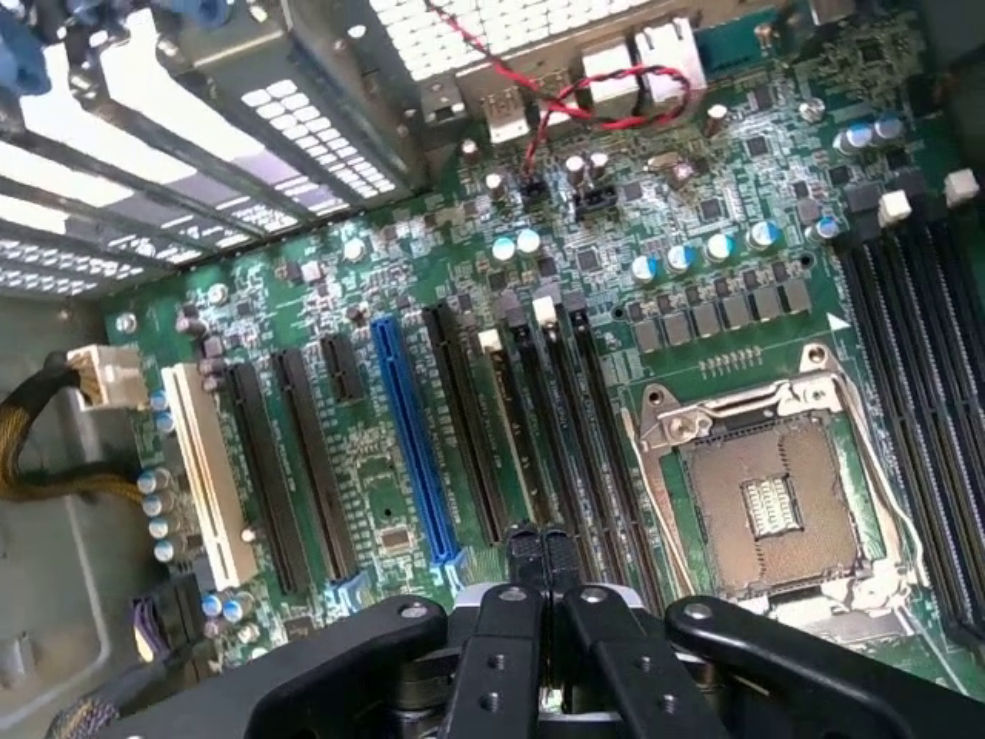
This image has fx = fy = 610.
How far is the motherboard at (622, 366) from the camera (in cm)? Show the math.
True size ≈ 26.7 cm
Opposite edges: (152, 389), (879, 354)
Size in pixels = √((879 − 152)² + (389 − 354)²) = 728 px
Depth = focal length × true size / size in pixels = 610 × 26.7 / 728 = 22.4 cm
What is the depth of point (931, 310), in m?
0.20
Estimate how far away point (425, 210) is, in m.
0.23
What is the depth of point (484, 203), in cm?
22.4
